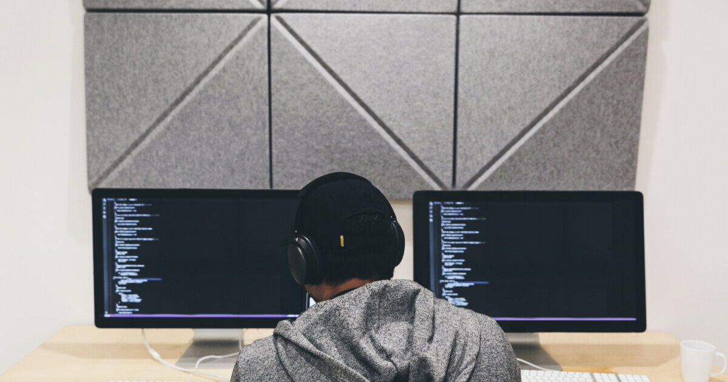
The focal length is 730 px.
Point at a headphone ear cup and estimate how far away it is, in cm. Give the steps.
Location: (304, 261)
Opposite edges: (298, 235), (310, 284)
Apparent span = √((310 - 298)² + (284 - 235)²) = 50 px
Physical span ≈ 9.7 cm
Distance from the camera = focal length · physical span / apparent span = 730 · 9.7 / 50 = 141.6 cm
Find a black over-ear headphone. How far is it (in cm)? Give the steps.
Location: (307, 247)
Opposite edges: (288, 258), (390, 204)
Apparent span = √((390 - 288)² + (258 - 204)²) = 115 px
Physical span ≈ 22.3 cm
Distance from the camera = focal length · physical span / apparent span = 730 · 22.3 / 115 = 141.6 cm
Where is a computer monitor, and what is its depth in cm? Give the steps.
Location: (535, 257)
Opposite edges: (415, 237), (643, 274)
Apparent span = √((643 - 415)² + (274 - 237)²) = 231 px
Physical span ≈ 58.9 cm
Distance from the camera = focal length · physical span / apparent span = 730 · 58.9 / 231 = 186.1 cm
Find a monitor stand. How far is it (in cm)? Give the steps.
Location: (212, 348)
Opposite edges: (177, 361), (241, 338)
Apparent span = √((241 - 177)² + (361 - 338)²) = 68 px
Physical span ≈ 18.7 cm
Distance from the camera = focal length · physical span / apparent span = 730 · 18.7 / 68 = 200.8 cm
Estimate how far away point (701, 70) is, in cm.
217.5
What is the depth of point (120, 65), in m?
2.12
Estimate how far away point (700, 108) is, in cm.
218.3
